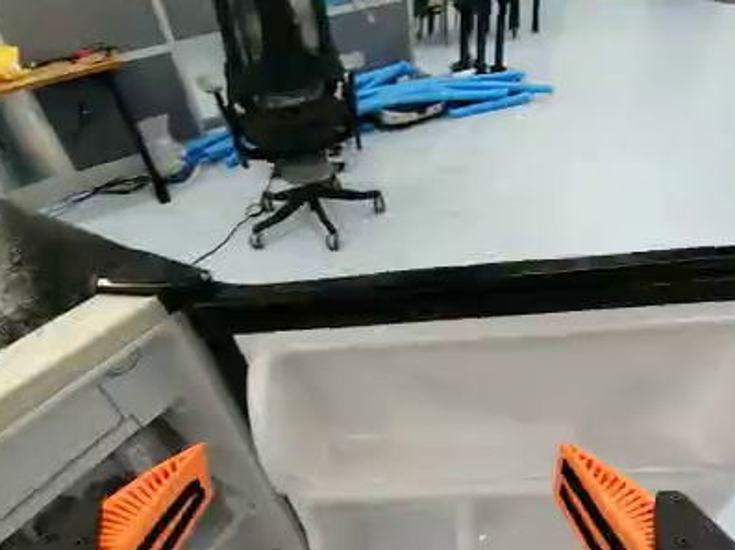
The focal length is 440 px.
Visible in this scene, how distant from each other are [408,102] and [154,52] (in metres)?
1.579

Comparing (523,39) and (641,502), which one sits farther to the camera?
(523,39)

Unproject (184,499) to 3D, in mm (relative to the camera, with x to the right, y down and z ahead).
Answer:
(-69, 83, 154)

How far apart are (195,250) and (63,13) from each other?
148.7 centimetres

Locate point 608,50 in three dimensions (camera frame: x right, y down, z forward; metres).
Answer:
(2.102, -1.916, 4.201)

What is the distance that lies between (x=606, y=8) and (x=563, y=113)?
3938 mm

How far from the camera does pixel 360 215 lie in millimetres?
2237

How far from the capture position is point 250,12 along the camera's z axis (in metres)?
1.661

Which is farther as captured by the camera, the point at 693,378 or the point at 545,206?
the point at 545,206

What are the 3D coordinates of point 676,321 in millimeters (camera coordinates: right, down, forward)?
(201, 30, 281)

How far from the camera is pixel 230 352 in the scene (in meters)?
0.343

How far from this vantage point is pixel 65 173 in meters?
2.864

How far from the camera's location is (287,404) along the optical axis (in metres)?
0.335

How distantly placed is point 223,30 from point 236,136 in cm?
38.4

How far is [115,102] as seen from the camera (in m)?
2.820

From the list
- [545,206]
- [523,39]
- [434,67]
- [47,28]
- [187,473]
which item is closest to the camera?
[187,473]

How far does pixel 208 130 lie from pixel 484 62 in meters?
2.148

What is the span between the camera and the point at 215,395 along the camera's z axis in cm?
36.6

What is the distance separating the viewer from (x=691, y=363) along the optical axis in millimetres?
296

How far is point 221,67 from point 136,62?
0.479 metres

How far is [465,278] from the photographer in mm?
292

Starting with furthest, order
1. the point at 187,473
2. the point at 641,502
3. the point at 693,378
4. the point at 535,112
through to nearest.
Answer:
the point at 535,112
the point at 693,378
the point at 187,473
the point at 641,502

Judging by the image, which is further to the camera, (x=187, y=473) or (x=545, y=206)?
(x=545, y=206)
